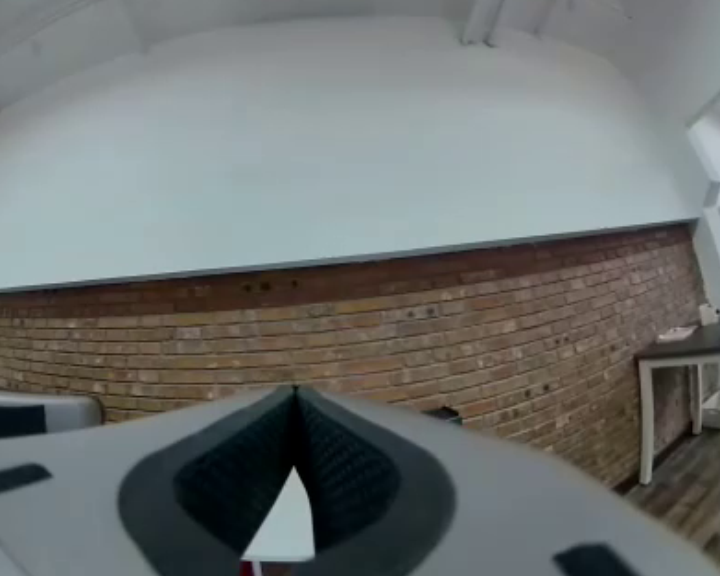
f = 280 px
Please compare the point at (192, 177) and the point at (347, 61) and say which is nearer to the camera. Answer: point at (192, 177)
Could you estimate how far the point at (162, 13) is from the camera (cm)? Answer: 98.3
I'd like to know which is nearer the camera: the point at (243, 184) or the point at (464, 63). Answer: point at (243, 184)
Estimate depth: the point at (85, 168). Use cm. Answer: 92.4
